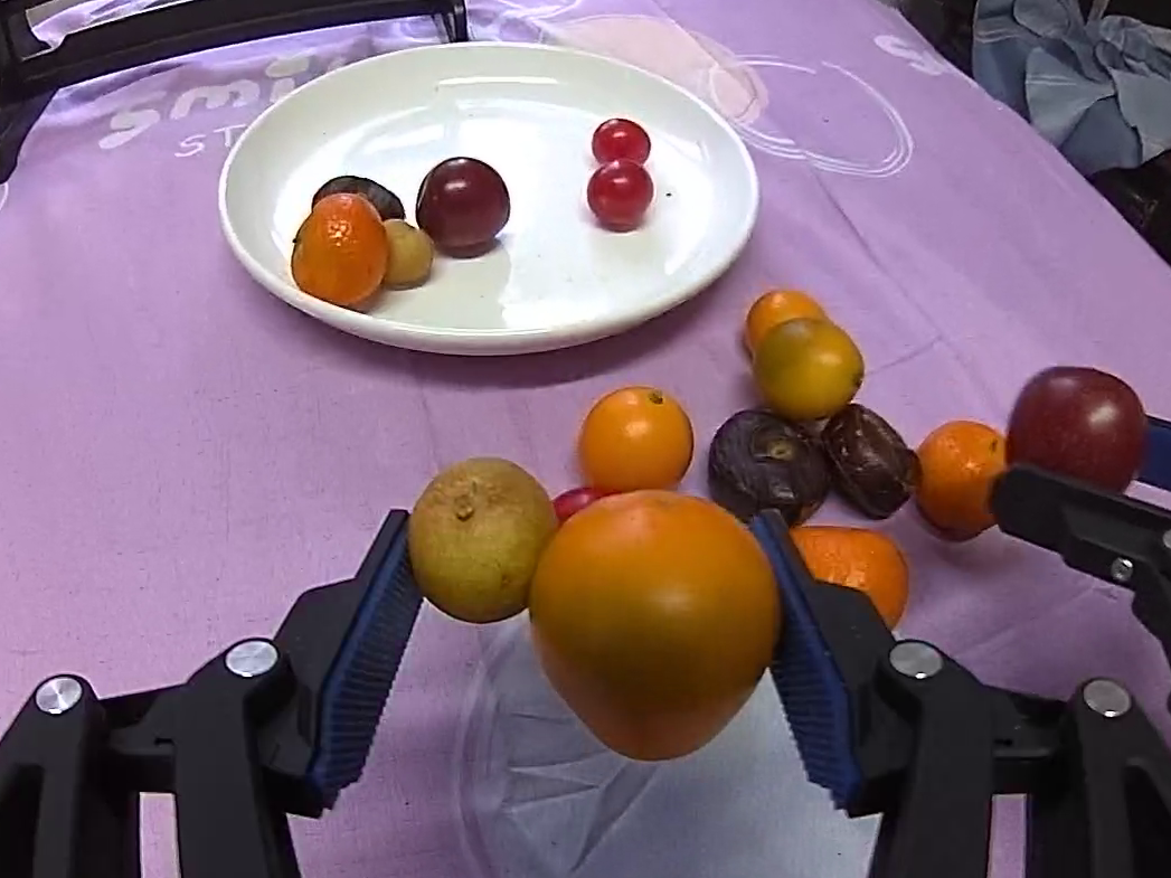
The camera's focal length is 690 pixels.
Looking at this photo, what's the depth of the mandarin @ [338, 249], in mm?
242
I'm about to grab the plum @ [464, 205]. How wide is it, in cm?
4.1
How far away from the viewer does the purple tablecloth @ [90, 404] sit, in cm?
23.0
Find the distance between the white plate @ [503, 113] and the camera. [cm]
38.0
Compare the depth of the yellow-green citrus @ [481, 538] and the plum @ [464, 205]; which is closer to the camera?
yellow-green citrus
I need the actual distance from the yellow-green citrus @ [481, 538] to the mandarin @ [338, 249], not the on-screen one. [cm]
17.3
